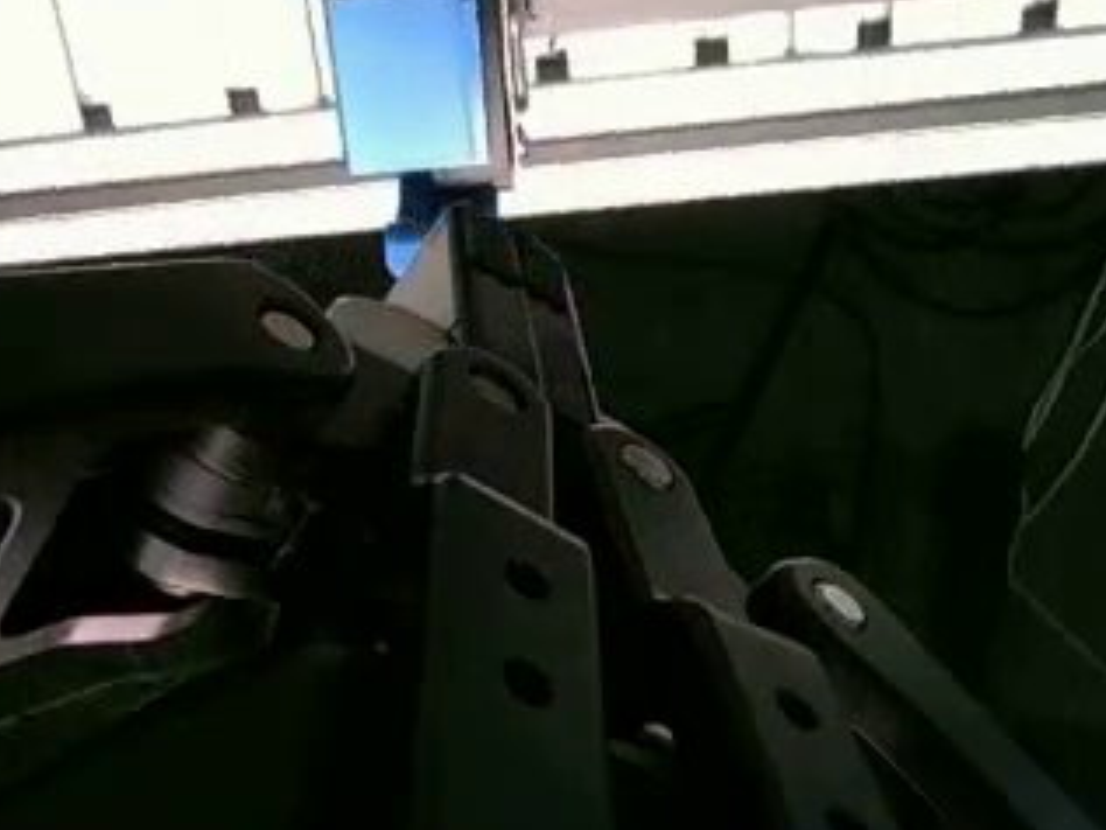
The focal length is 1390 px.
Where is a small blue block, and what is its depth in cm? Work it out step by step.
Pixel: (404, 43)
Endpoints: (338, 88), (481, 70)
Size in the image = √((481 − 338)² + (88 − 70)²) = 144 px
Real size ≈ 2.0 cm
Depth = focal length × real size / size in the image = 1390 × 2.0 / 144 = 19.3 cm
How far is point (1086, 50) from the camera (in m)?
0.343
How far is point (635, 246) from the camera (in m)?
1.304
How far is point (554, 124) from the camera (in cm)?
36.2
